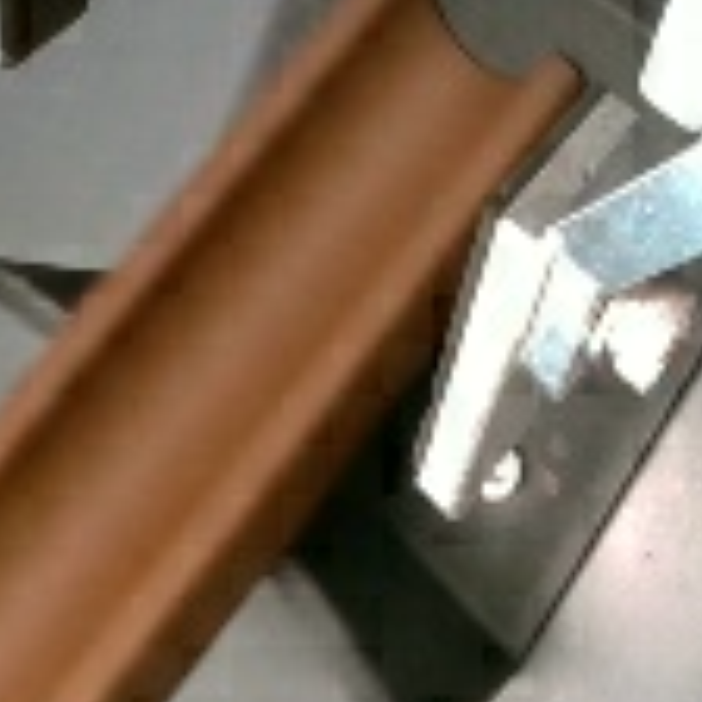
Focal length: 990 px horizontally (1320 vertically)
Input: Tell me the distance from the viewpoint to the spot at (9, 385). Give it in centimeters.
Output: 29.9 cm.
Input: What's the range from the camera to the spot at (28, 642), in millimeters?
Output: 173 mm.
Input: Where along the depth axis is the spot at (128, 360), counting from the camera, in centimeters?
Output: 18.9 cm.
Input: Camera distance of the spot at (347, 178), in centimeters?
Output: 21.3 cm.
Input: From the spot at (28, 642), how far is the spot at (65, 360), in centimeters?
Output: 4.0 cm.
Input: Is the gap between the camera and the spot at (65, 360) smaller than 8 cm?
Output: Nope.
